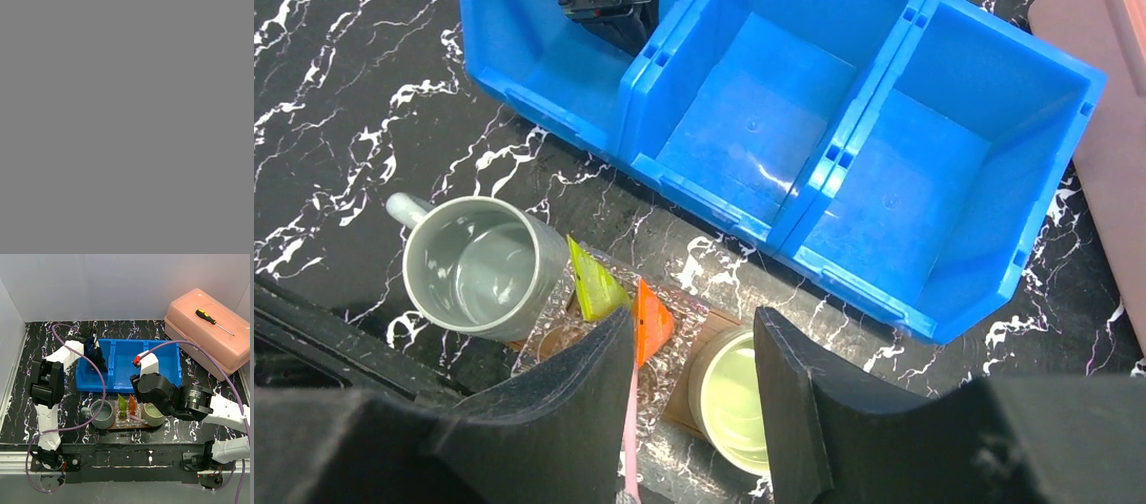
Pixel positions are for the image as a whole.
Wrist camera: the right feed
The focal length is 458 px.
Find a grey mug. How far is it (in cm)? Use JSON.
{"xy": [474, 268], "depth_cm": 37.2}
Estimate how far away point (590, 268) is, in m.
0.256
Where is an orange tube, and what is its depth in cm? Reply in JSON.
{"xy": [651, 320], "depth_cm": 25.1}
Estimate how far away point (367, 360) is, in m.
0.394
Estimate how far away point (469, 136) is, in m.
0.432
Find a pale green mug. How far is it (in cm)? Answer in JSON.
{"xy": [732, 394], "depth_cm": 32.5}
